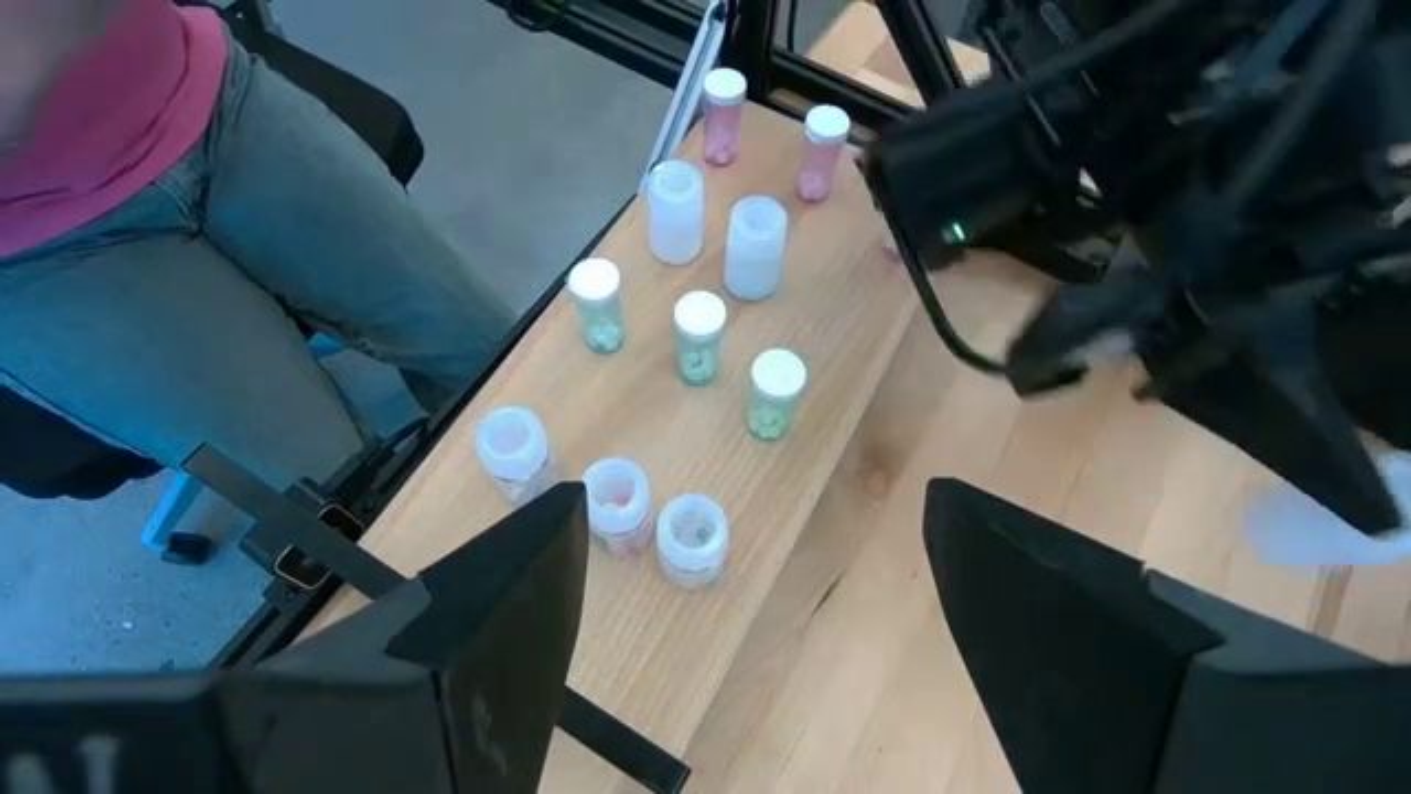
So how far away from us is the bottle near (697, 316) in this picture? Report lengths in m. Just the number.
0.367

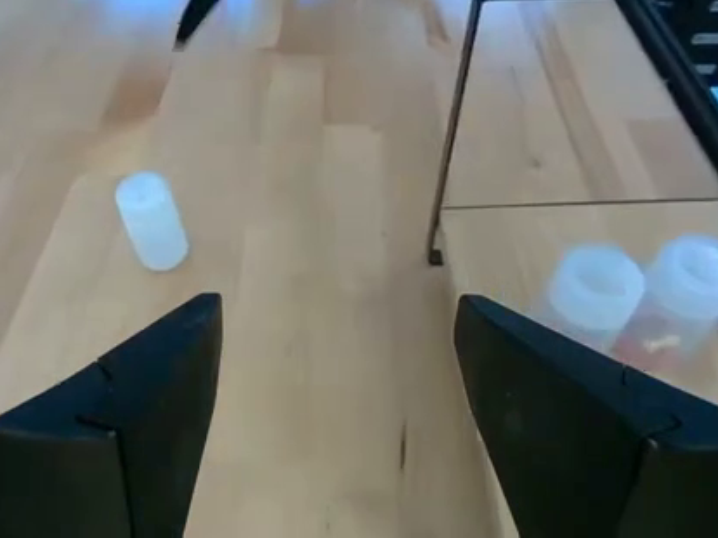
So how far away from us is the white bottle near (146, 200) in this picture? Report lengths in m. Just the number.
0.331

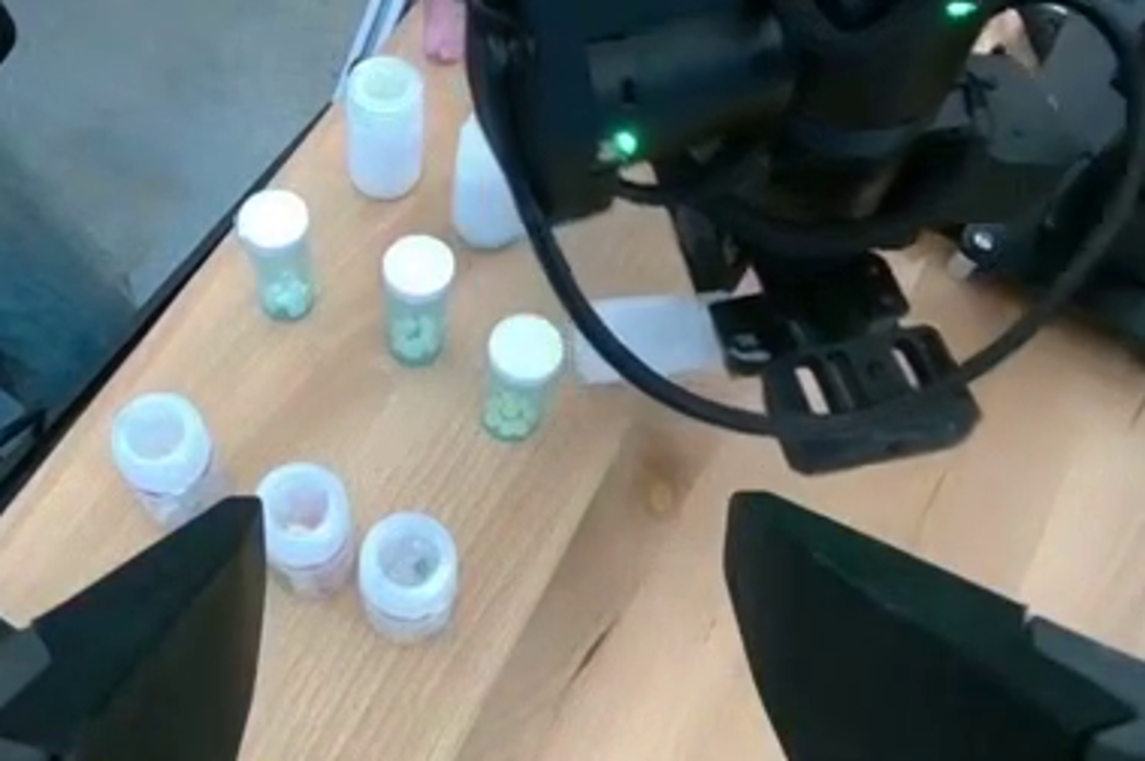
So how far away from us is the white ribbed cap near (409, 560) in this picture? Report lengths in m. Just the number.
0.322

